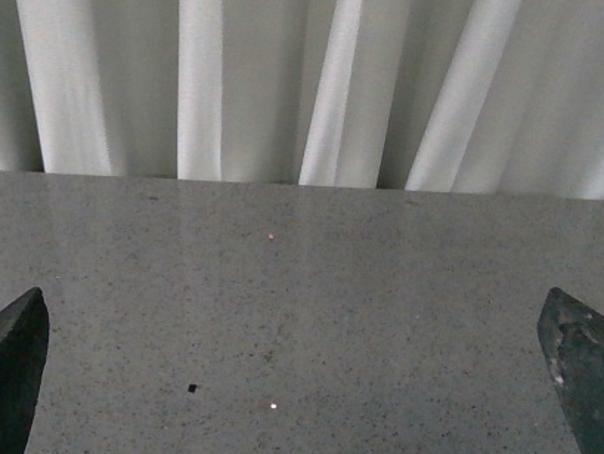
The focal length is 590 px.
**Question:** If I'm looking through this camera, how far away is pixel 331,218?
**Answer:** approx. 618 mm

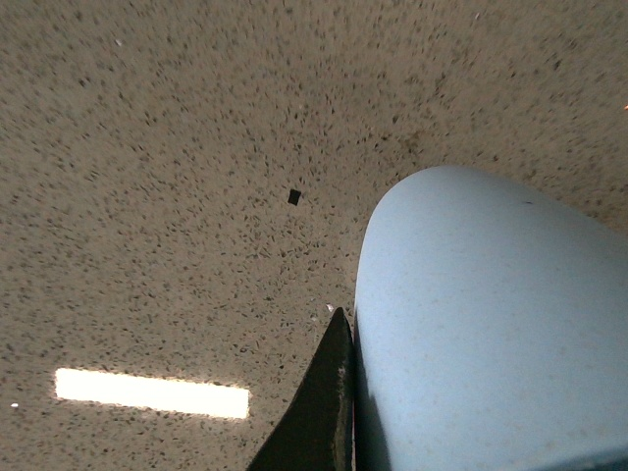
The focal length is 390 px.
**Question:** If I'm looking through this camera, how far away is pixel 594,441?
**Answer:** approx. 45 mm

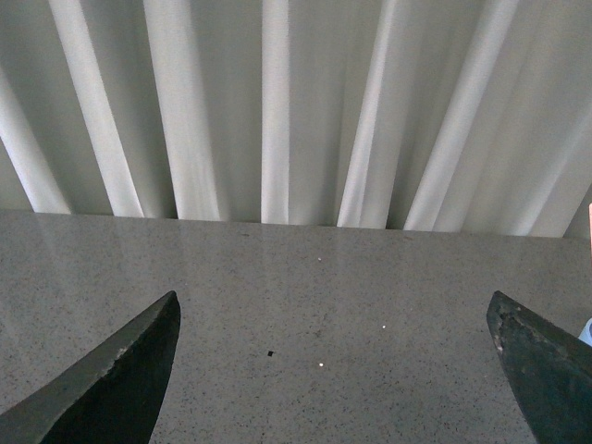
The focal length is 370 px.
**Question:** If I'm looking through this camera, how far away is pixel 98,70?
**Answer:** approx. 507 mm

